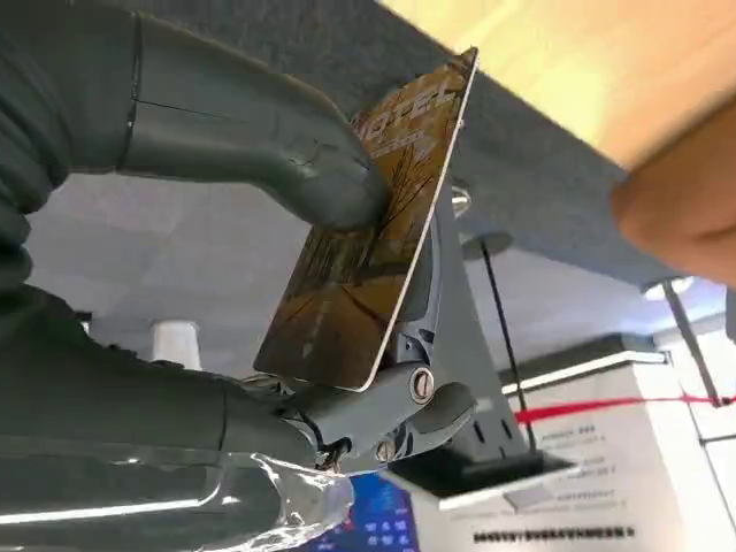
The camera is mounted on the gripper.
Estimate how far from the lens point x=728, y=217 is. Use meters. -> 0.403 meters
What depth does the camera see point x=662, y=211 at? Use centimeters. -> 43.5 centimeters
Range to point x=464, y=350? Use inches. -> 47.0 inches
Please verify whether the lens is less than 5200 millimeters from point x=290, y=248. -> Yep
